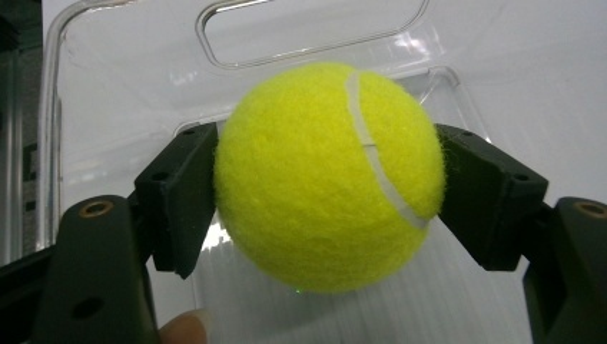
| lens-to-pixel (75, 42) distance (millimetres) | 180 |
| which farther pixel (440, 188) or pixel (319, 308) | pixel (319, 308) |
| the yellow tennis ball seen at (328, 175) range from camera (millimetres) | 62 |
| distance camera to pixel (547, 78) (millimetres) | 164 |
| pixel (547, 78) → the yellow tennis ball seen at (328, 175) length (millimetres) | 169 |
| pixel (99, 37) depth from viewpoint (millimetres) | 180 |
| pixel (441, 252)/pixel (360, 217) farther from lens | pixel (441, 252) |
